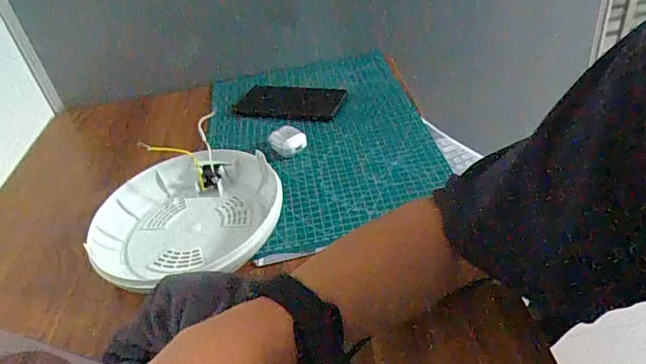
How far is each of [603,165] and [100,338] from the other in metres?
0.428

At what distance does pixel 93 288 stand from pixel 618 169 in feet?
1.511

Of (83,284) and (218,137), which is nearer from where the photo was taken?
(83,284)

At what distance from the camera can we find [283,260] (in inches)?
18.41

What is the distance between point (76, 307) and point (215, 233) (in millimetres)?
149

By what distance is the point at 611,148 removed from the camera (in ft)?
0.901

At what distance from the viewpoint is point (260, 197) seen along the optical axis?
1.754 ft

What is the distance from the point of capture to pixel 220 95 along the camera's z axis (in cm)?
81.4

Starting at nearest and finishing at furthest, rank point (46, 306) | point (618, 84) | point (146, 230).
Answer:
point (618, 84), point (46, 306), point (146, 230)

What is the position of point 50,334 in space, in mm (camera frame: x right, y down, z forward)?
(-258, 144, 444)

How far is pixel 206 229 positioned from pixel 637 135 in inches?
15.82

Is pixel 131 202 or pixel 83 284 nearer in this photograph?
pixel 83 284

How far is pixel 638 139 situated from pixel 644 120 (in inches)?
0.48

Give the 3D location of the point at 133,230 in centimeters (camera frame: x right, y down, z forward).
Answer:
(-21.5, 5.5, 53.3)

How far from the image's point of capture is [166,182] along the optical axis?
0.578 metres

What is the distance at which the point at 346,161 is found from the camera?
580 millimetres

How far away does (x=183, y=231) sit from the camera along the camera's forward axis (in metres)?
0.518

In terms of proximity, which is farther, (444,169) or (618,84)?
(444,169)

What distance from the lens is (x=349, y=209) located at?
514 mm

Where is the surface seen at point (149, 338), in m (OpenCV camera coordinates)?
(-0.138, 0.124, 0.372)

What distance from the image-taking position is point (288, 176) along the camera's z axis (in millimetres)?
568

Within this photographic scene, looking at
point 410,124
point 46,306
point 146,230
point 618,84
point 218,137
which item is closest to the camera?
point 618,84
